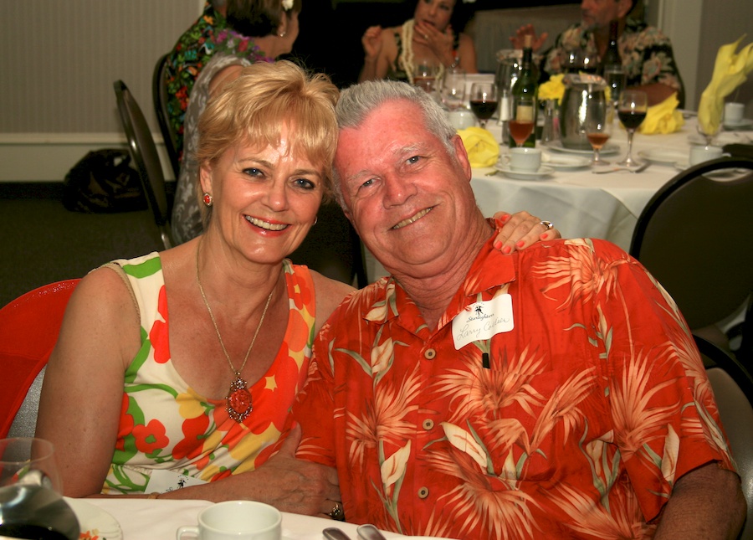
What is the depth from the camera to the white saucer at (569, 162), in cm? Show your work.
Opposite edges: (542, 160), (590, 165)
Real size parallel to the image plane ≈ 18.9 cm
Size in pixels = √((590 - 542)² + (165 - 160)²) = 48 px
Focal length ≈ 800 px
Distance from the camera = focal length · real size / size in pixels = 800 · 18.9 / 48 = 315.0 cm
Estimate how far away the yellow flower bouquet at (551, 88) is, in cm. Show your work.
Opposite edges: (560, 73), (560, 102)
Real size parallel to the image plane ≈ 14.5 cm
Size in pixels = 102 - 73 = 29 px
Distance from the camera = focal length · real size / size in pixels = 800 · 14.5 / 29 = 400.0 cm
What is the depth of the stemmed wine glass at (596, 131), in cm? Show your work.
Opposite edges: (593, 97), (601, 165)
Real size parallel to the image plane ≈ 27.7 cm
Size in pixels = √((601 - 593)² + (165 - 97)²) = 68 px
Distance from the camera = focal length · real size / size in pixels = 800 · 27.7 / 68 = 325.9 cm
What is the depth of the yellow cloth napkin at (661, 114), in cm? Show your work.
Opposite edges: (641, 123), (684, 123)
Real size parallel to the image plane ≈ 21.7 cm
Size in pixels = 684 - 641 = 43 px
Distance from the camera = focal length · real size / size in pixels = 800 · 21.7 / 43 = 403.7 cm
